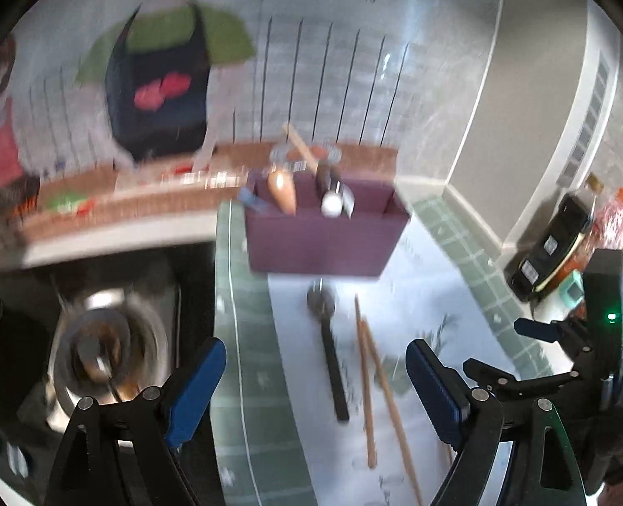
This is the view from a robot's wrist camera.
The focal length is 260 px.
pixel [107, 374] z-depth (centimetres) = 17.2
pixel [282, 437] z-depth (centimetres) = 18.7
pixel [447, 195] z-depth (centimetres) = 48.0
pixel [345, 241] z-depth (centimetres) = 28.9
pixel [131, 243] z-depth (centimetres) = 33.5
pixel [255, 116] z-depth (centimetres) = 33.0
